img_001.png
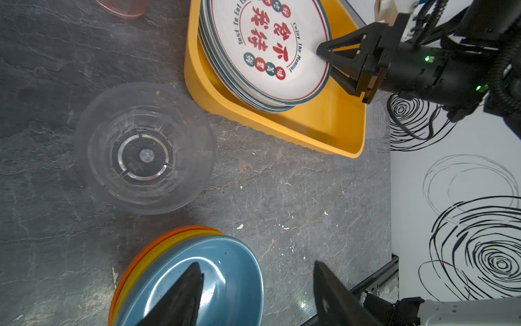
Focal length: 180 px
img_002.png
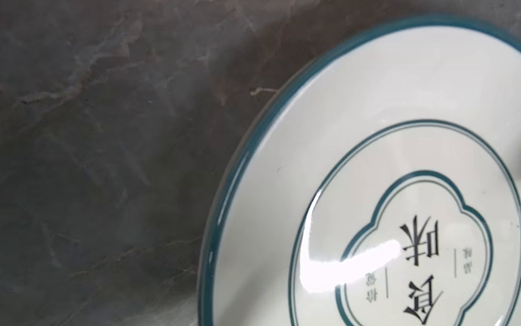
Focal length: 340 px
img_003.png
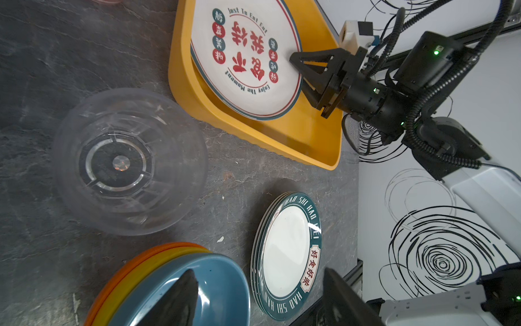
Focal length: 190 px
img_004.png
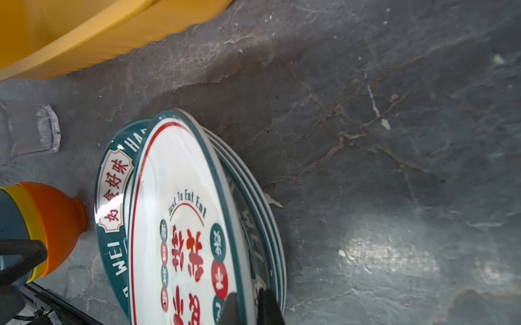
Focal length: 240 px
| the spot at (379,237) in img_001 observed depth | 579 mm |
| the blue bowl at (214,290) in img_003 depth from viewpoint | 181 mm |
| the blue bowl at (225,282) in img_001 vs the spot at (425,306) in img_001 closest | The blue bowl at (225,282) in img_001 |
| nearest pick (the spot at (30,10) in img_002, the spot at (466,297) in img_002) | The spot at (30,10) in img_002 |
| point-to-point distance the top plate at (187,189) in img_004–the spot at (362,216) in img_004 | 107 mm |
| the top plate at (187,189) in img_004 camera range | 151 mm |
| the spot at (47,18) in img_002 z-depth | 127 mm |
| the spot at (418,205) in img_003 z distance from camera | 650 mm |
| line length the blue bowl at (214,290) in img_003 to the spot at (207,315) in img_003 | 30 mm |
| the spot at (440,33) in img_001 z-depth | 227 mm |
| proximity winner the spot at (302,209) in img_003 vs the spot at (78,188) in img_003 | The spot at (78,188) in img_003 |
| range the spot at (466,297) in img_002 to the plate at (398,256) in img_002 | 47 mm |
